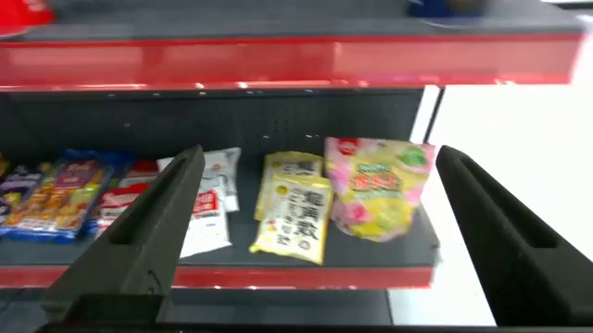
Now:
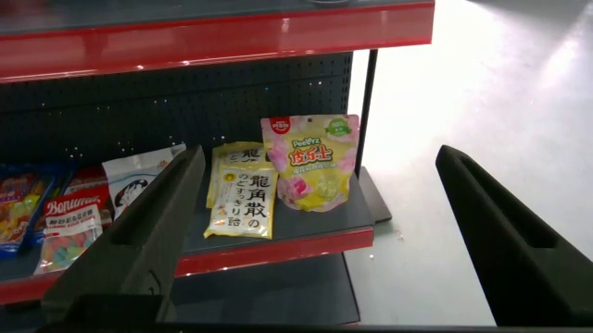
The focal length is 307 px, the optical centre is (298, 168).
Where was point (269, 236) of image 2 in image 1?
[319, 261]
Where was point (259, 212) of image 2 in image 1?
[311, 233]
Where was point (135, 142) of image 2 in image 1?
[191, 141]
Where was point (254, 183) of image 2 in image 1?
[307, 200]
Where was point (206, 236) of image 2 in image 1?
[252, 251]
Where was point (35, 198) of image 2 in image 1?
[94, 186]
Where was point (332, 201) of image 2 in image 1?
[390, 232]
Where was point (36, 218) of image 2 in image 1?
[93, 207]
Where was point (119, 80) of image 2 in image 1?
hidden
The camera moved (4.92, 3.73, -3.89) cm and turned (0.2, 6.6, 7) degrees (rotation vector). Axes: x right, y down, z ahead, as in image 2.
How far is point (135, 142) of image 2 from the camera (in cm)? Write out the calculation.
Same point in image 1: (191, 141)
Lens distortion: small
Corrected for the turn = (191, 141) rotated by (-0.2, -6.6, -7) degrees = (147, 157)
Shift in y = 157 − 142 = 15 px
Pixels from centre = 157 − 168 = -11 px
Depth = (focal length × move down − pixels from centre × move ahead) ÷ shift = (307 × 3.73 − (-11) × (-3.89)) ÷ 15 = (1145.11 − 42.79) ÷ 15 = 1102.32 ÷ 15 = 73.5 cm
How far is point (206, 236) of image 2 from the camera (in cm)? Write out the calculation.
Same point in image 1: (252, 251)
Lens distortion: small
Corrected for the turn = (252, 251) rotated by (-0.2, -6.6, -7) degrees = (226, 261)
Shift in y = 261 − 236 = 25 px
Pixels from centre = 261 − 168 = 93 px
Depth = (focal length × move down − pixels from centre × move ahead) ÷ shift = (307 × 3.73 − 93 × (-3.89)) ÷ 25 = (1145.11 − (-361.77)) ÷ 25 = 1506.88 ÷ 25 = 60.3 cm
